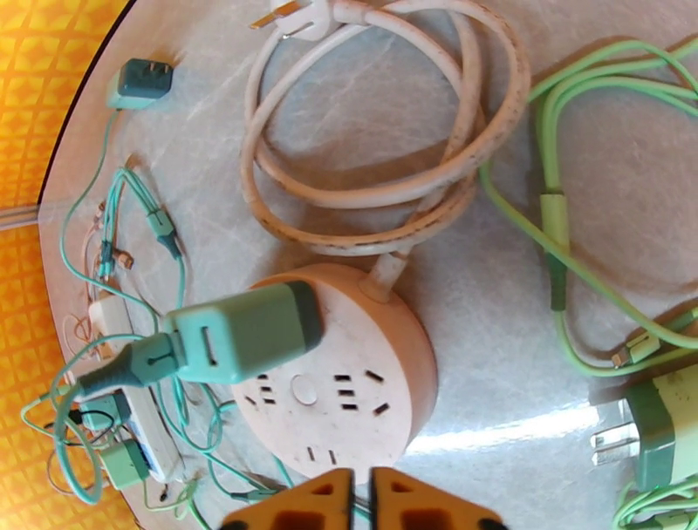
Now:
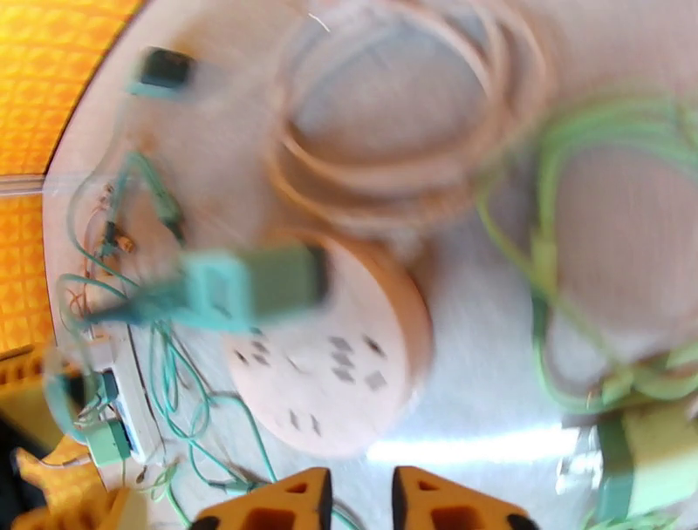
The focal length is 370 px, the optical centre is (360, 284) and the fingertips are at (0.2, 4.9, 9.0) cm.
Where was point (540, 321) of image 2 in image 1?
[560, 292]
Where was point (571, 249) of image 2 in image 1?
[581, 214]
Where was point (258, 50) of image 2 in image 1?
[236, 49]
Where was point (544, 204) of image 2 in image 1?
[547, 168]
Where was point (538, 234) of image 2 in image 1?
[547, 202]
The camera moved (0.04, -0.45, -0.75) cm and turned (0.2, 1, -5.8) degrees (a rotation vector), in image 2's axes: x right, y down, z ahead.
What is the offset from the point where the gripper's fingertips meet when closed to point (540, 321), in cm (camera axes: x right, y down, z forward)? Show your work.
Match in image 1: (560, 292)
Lens distortion: too large to triangulate
Depth ≈ 12.2 cm
Right of the camera ≈ 6.6 cm
Down from the camera ≈ 1.3 cm
From the fingertips = (right, down, depth) - fingertips = (6.6, 1.3, 12.2) - (0.2, 4.9, 9.0) = (6.4, -3.6, 3.2) cm
Between the fingers? no
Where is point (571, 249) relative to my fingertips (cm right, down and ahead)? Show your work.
Match in image 1: (581, 214)
Lens distortion: too large to triangulate
Depth ≈ 12.0 cm
Right of the camera ≈ 7.9 cm
Down from the camera ≈ -1.3 cm
From the fingertips = (right, down, depth) - fingertips = (7.9, -1.3, 12.0) - (0.2, 4.9, 9.0) = (7.7, -6.2, 3.0) cm
Between the fingers? no
